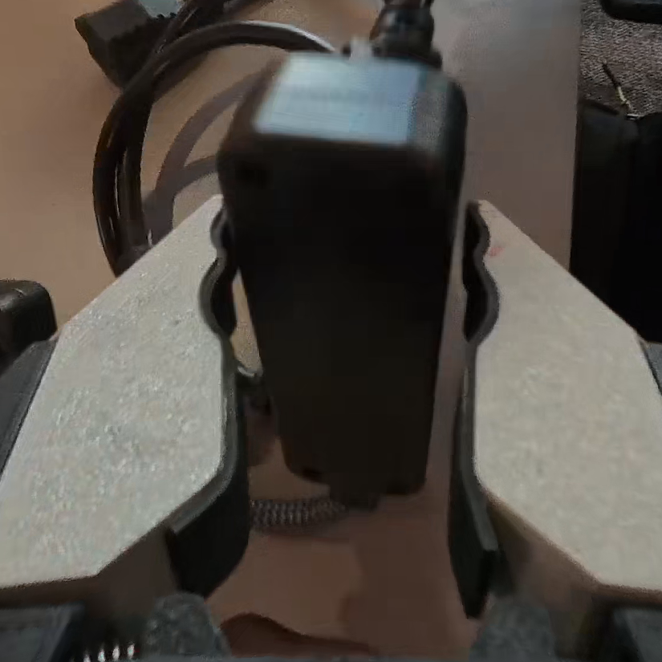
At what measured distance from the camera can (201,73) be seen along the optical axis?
0.955 feet

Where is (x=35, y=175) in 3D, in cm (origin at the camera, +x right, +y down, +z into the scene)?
(-12.7, -7.0, 27.9)

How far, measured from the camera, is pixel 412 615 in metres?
0.219

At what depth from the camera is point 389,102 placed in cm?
10.1

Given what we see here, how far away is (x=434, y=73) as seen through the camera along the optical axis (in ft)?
0.350

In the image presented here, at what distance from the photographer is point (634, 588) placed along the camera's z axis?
0.211ft

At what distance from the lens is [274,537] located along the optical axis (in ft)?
0.750

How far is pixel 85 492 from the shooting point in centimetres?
7.5

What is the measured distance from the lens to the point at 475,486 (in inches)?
2.91

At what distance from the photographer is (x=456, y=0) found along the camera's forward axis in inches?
11.74
